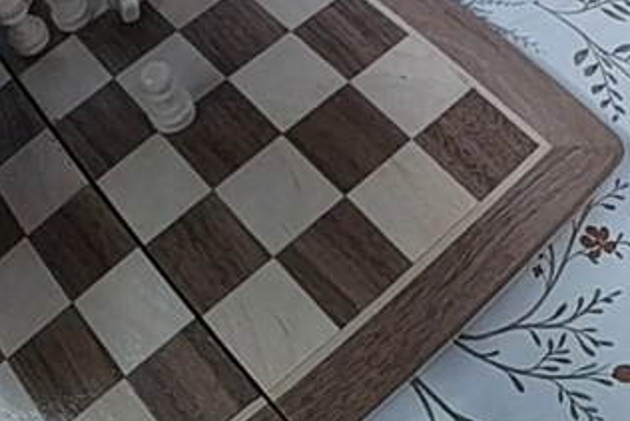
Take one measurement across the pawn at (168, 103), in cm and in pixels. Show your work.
Physical size: about 2.5 cm
Opposite edges: (148, 63), (180, 128)
Size in the image = sqrt((180 - 148)^2 + (128 - 63)^2) = 72 px
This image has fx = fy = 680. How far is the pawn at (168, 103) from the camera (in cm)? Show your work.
Distance = focal length * physical size / size in the image = 680 * 2.5 / 72 = 23.6 cm
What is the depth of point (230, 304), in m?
0.202
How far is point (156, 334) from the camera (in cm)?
20.1
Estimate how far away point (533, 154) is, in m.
0.212
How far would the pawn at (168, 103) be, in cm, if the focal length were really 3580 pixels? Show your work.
Distance = focal length * physical size / size in the image = 3580 * 2.5 / 72 = 124.3 cm
